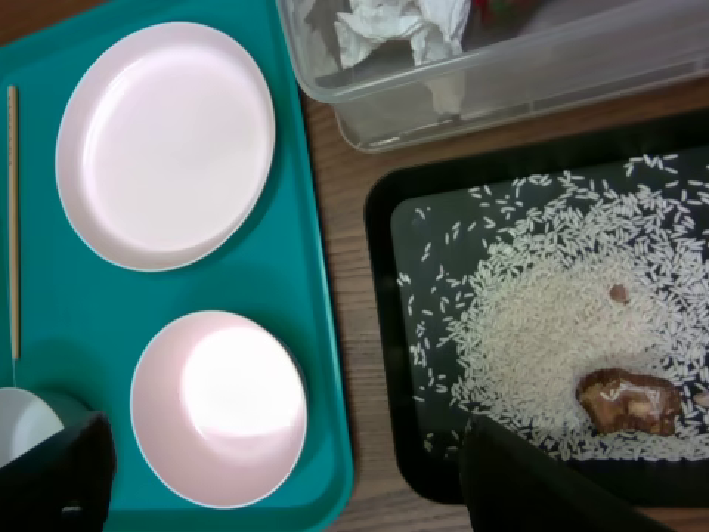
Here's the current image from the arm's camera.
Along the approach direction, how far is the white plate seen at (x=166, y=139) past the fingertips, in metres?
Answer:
0.302 metres
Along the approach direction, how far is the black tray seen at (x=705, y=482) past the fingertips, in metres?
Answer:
0.109 metres
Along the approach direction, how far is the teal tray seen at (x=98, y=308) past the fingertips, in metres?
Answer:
0.262 metres
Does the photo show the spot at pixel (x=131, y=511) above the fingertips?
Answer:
No
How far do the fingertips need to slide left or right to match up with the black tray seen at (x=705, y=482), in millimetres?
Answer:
Right by 219 millimetres
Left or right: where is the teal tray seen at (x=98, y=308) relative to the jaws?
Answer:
Left
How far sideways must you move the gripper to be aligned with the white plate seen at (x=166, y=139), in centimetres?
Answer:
Left by 9.4 centimetres
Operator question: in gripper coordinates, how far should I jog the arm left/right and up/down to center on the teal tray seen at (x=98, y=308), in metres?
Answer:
Left by 0.152 metres, down by 0.121 metres
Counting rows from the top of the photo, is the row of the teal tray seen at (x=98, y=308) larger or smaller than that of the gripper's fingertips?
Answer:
Smaller
